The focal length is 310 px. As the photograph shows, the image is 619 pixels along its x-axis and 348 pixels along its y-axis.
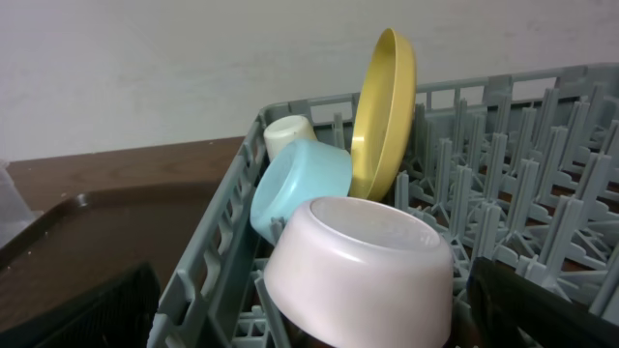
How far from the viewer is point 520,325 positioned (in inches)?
2.87

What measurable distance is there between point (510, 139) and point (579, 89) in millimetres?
117

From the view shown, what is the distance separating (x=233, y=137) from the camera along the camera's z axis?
646mm

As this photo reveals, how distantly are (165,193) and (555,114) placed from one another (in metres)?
0.58

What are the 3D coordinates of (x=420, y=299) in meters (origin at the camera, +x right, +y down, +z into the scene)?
(0.055, 0.062, 0.152)

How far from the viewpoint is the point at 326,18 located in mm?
524

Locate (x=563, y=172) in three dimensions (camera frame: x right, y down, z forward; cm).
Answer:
(30.7, 0.0, 37.1)

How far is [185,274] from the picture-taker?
20.0 centimetres

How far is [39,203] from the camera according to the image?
0.53m

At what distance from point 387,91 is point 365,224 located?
227mm

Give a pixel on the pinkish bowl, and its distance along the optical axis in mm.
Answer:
[358,261], 153 mm

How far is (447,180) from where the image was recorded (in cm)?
34.2

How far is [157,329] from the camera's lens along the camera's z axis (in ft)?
0.56

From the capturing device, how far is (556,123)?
447 millimetres

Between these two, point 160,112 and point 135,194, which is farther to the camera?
point 160,112

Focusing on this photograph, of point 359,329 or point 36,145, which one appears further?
point 36,145

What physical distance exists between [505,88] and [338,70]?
0.865 feet

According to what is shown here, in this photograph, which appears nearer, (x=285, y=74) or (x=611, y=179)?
(x=611, y=179)
